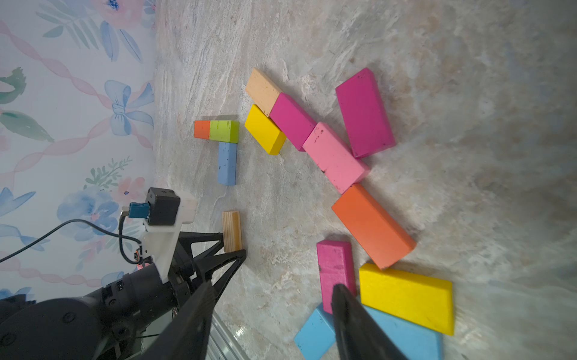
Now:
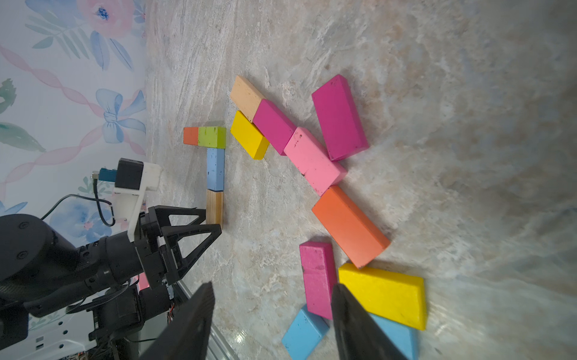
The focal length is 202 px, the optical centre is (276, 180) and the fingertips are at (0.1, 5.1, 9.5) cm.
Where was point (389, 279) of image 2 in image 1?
[414, 282]
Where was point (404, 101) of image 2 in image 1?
[437, 97]
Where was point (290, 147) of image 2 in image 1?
[310, 143]
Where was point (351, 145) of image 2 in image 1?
[377, 142]
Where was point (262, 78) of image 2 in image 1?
[280, 71]
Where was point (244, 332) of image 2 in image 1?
[253, 329]
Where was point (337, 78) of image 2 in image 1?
[365, 71]
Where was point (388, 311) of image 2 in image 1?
[413, 314]
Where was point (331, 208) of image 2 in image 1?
[353, 207]
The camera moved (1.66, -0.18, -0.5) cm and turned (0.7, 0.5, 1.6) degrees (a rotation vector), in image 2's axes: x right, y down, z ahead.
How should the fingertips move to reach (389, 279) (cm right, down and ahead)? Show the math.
In image 1: (414, 282)
Lens distortion: small
Without the rotation = (414, 282) rotated by (-0.7, -0.5, -1.6) degrees = (415, 281)
Parallax in x = 415 − 389 = 26 px
Pixels from centre = 415 − 276 = 139 px
Depth = (focal length × move right − pixels from centre × move ahead) / parallax = (202 × 1.66 − 139 × (-0.5)) / 26 = (335.32 − (-69.5)) / 26 = 404.82 / 26 = 15.6 cm
Right of the camera ≈ 8.8 cm
Down from the camera ≈ 7.2 cm
From the fingertips = (right, down, depth) − fingertips = (8.8, 7.2, 15.6) − (0.1, 5.1, 9.5) = (8.7, 2.1, 6.1) cm
Would closing now pinch that exact spot? no
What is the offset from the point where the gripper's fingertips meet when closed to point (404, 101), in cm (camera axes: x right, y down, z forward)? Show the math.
In image 1: (437, 97)
Lens distortion: small
Without the rotation = (437, 97) rotated by (-0.7, -0.5, -1.6) degrees = (431, 96)
Parallax in x = 431 − 404 = 27 px
Pixels from centre = 431 − 276 = 155 px
Depth = (focal length × move right − pixels from centre × move ahead) / parallax = (202 × 1.66 − 155 × (-0.5)) / 27 = (335.32 − (-77.5)) / 27 = 412.82 / 27 = 15.3 cm
Right of the camera ≈ 9.8 cm
Down from the camera ≈ -5.5 cm
From the fingertips = (right, down, depth) − fingertips = (9.8, -5.5, 15.3) − (0.1, 5.1, 9.5) = (9.7, -10.6, 5.8) cm
Would closing now pinch that exact spot? no
